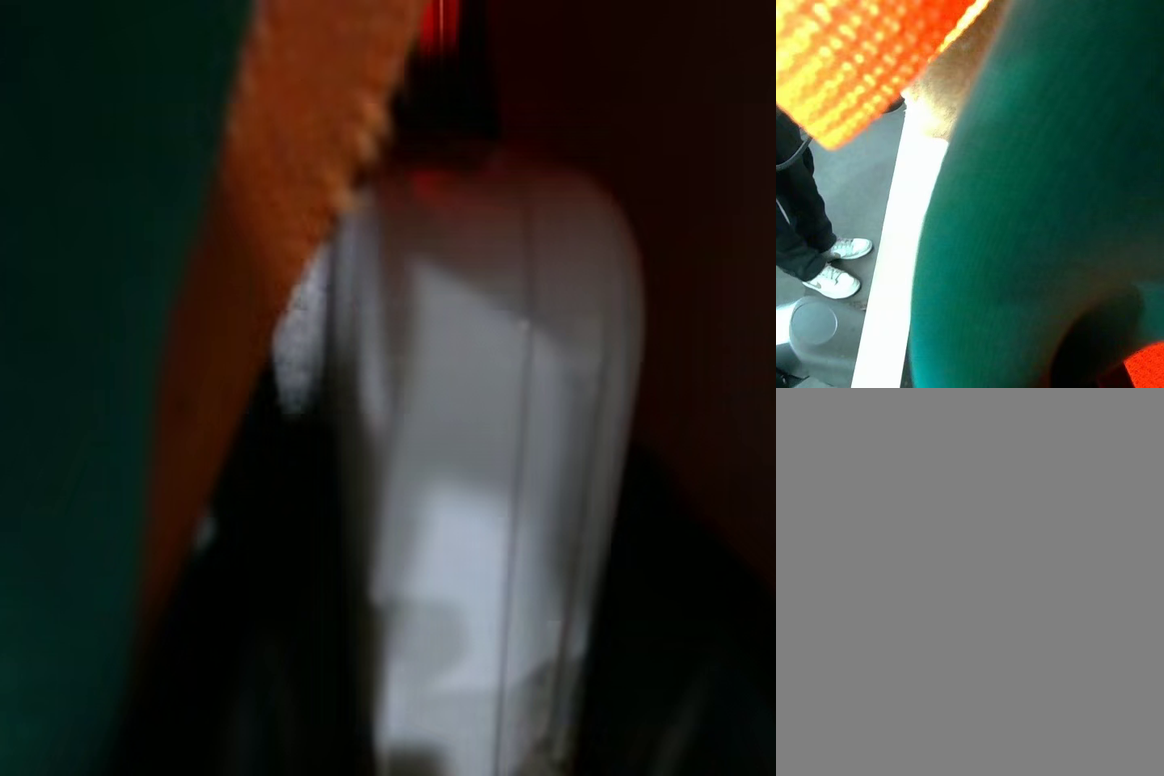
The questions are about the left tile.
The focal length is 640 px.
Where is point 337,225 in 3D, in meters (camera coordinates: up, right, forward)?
(0.015, -0.005, 0.061)

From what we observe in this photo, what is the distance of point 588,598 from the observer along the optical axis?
0.064 metres

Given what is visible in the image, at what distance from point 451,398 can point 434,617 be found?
2.2cm

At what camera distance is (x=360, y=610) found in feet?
0.211

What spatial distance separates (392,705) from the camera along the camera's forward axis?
0.065 metres

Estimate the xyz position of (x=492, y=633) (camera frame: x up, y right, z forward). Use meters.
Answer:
(-0.024, 0.010, 0.062)

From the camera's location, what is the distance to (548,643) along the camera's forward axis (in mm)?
63

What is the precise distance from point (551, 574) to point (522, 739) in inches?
0.77

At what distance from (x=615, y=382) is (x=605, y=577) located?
0.020m

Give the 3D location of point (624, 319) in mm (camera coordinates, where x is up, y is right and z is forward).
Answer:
(7, 22, 60)

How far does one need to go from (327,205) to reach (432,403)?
0.022 m

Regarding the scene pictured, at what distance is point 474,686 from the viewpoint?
0.064 meters

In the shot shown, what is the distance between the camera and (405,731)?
0.066m

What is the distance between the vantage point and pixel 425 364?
0.058 m

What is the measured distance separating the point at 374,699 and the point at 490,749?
0.53 inches

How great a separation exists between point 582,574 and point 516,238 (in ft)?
0.110

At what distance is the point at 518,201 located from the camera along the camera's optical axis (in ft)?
0.195

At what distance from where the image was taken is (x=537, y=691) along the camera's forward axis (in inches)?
2.54
